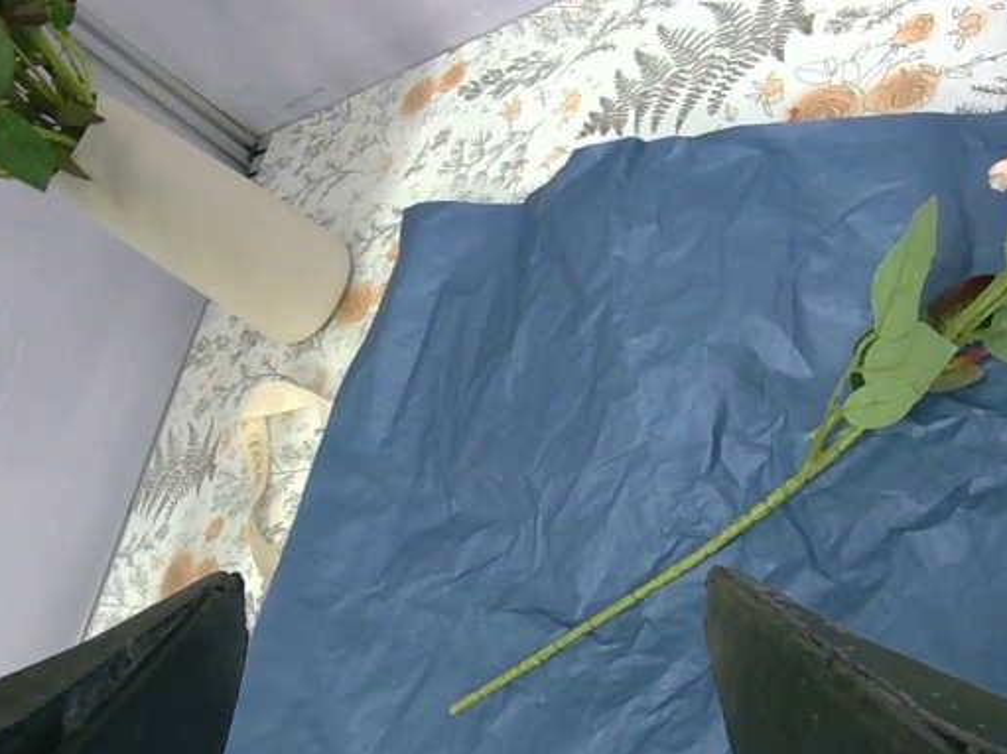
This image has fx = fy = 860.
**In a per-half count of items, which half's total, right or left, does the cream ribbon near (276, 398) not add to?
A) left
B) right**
B

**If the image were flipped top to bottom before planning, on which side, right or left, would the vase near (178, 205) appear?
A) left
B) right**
A

